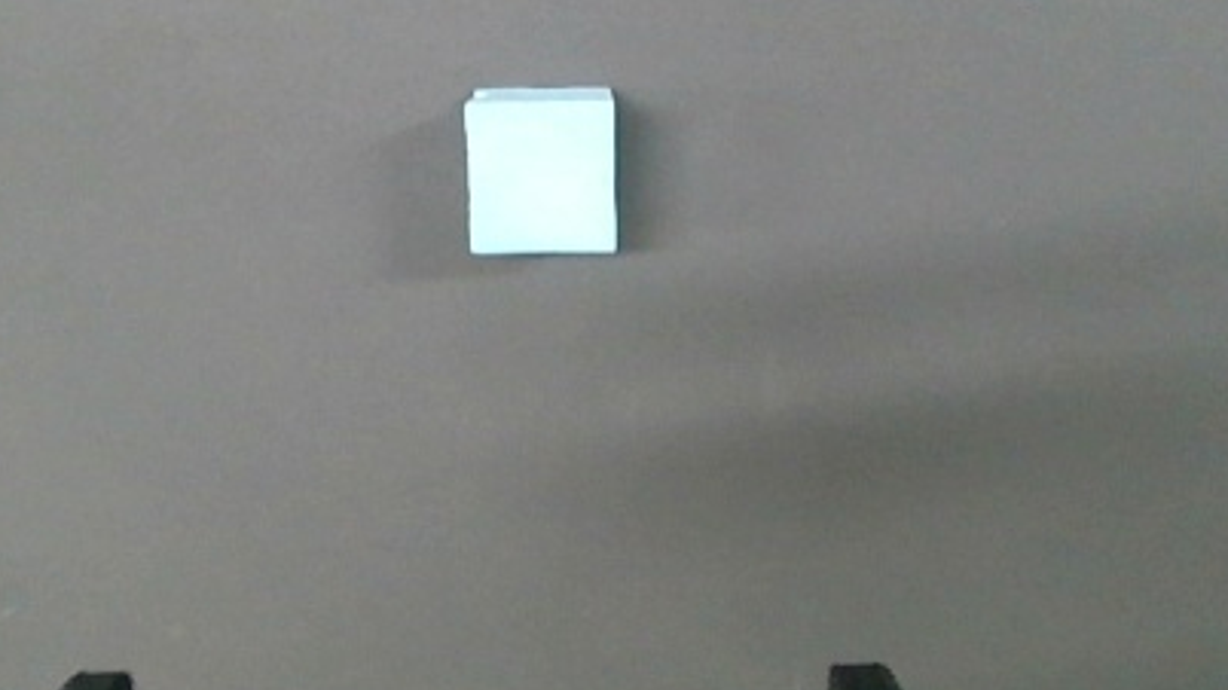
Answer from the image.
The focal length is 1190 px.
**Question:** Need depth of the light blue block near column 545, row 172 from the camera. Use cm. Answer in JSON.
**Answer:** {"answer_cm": 47.7}

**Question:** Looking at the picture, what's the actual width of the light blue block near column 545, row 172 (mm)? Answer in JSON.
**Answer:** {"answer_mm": 59}

